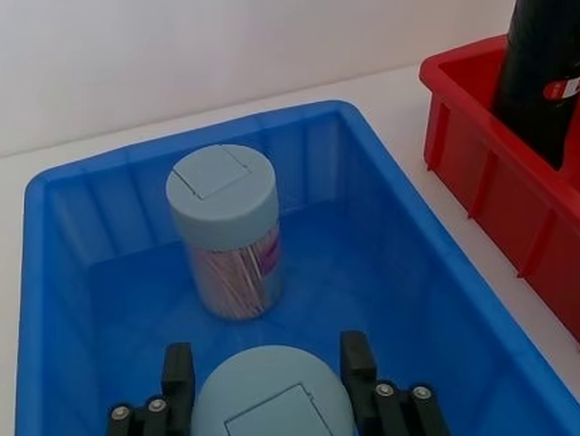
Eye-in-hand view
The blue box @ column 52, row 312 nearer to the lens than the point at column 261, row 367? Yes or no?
no
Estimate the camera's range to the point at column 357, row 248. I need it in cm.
30.5 centimeters
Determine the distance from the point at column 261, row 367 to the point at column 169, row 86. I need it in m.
0.263 meters
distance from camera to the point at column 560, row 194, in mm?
239 millimeters
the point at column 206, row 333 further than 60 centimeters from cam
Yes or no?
no
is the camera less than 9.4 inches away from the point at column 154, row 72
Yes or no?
no
